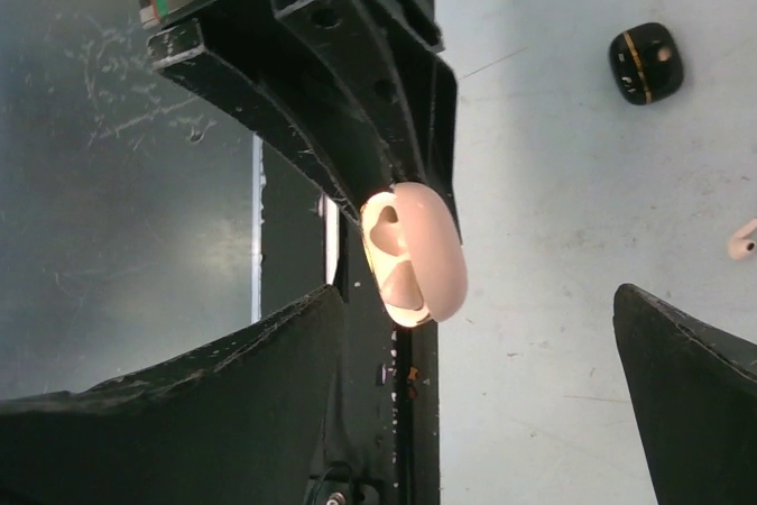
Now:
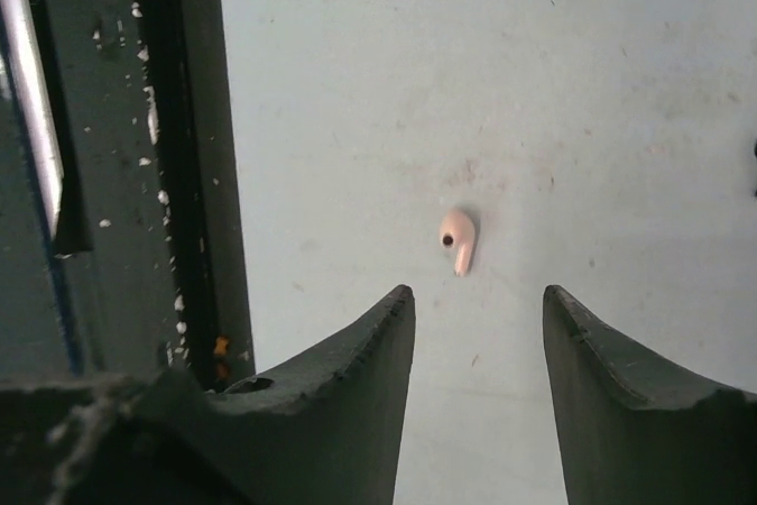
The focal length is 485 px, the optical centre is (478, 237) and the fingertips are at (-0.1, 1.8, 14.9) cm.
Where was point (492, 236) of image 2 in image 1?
[597, 278]
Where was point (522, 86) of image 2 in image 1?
[608, 184]
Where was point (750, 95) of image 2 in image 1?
out of view
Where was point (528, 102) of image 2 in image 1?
[613, 193]
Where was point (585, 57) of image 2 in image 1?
[645, 164]
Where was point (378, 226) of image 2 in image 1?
[523, 277]
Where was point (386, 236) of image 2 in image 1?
[528, 283]
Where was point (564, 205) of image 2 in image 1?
[644, 255]
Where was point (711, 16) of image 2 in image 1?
[720, 134]
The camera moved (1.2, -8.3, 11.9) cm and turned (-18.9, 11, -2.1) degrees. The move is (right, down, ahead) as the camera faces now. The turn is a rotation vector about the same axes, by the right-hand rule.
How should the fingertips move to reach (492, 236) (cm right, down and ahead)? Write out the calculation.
Match in image 1: (597, 278)
Lens distortion: small
Without the rotation = (597, 278) rotated by (18.9, -11, 2.1) degrees = (504, 119)
Shift in y = 119 - 236 = -117 px
Pixels from centre = 119 - 237 = -118 px
Depth = (focal length * move down - pixels from centre * move ahead) / shift = (485 * (-8.3) - (-118) * 11.9) / (-117) = (-4025.5 - (-1404.2)) / (-117) = -2621.3 / (-117) = 22.4 cm
Right of the camera = (x - centre x) * depth / focal length = (492 - 478) * 22.4 / 485 = 0.6 cm
Down from the camera = (y - centre y) * depth / focal length = (236 - 237) * 22.4 / 485 = 0.0 cm
From the fingertips = (right, down, depth) - fingertips = (0.6, 0.0, 22.4) - (-0.1, 1.8, 14.9) = (0.7, -1.8, 7.5) cm
Between the fingers? no
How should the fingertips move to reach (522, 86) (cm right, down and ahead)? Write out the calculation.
Match in image 1: (608, 184)
Lens distortion: small
Without the rotation = (608, 184) rotated by (18.9, -11, 2.1) degrees = (524, 18)
Shift in y = 18 - 86 = -68 px
Pixels from centre = 18 - 237 = -219 px
Depth = (focal length * move down - pixels from centre * move ahead) / shift = (485 * (-8.3) - (-219) * 11.9) / (-68) = (-4025.5 - (-2606.1)) / (-68) = -1419.4 / (-68) = 20.9 cm
Right of the camera = (x - centre x) * depth / focal length = (522 - 478) * 20.9 / 485 = 1.9 cm
Down from the camera = (y - centre y) * depth / focal length = (86 - 237) * 20.9 / 485 = -6.5 cm
From the fingertips = (right, down, depth) - fingertips = (1.9, -6.5, 20.9) - (-0.1, 1.8, 14.9) = (2.0, -8.3, 6.0) cm
Between the fingers? no
